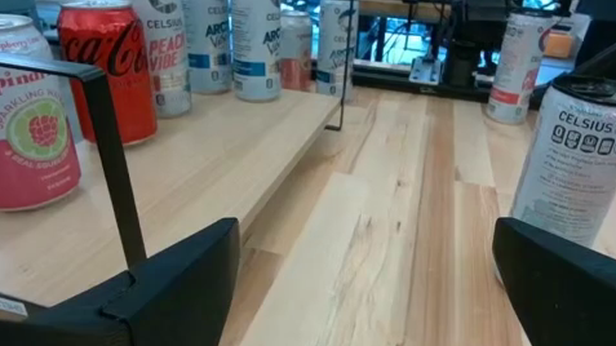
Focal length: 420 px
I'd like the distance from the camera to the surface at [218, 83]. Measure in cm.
I'd say 52.3 cm.
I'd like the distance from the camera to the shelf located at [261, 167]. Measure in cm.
I'd say 37.3 cm.
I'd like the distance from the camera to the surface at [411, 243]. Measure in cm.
I'd say 35.8 cm.
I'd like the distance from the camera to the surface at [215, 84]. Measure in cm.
I'd say 52.2 cm.
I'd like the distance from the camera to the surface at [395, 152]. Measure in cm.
I'd say 50.8 cm.
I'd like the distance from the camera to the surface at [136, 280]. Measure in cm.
I'd say 7.3 cm.
